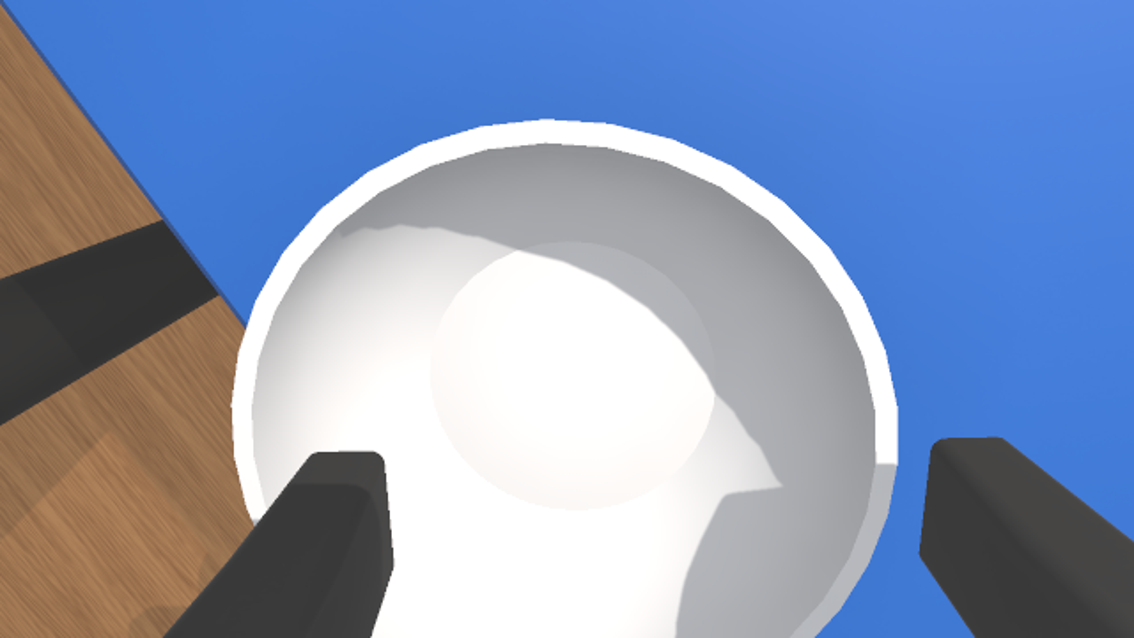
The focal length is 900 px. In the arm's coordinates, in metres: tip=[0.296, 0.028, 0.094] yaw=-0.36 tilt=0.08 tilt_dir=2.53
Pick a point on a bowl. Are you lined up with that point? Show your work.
Bowl: pixel (580, 389)
Where the gripper would land: (650, 369)
Offset right in the image: about -0.013 m
Offset up in the image: about -0.004 m
Image right, in the arm's axes = (cos(yaw), sin(yaw)) = (cos(-0.36), sin(-0.36)) = (0.936, -0.352)
Image up, in the arm's axes = (-sin(yaw), cos(yaw)) = (0.352, 0.936)
Move = offset right * image right + offset up * image up = -0.013 * (0.936, -0.352) + (-0.004) * (0.352, 0.936) = (-0.014, 0.001) m
New position = tip + move = (0.296, 0.028) + (-0.014, 0.001) = (0.282, 0.029) m
Length of the move = sqrt((-0.014)^2 + 0.001^2) = 0.014 m
Lined up (within 0.02 m)? 0.014 < 0.02, so yes
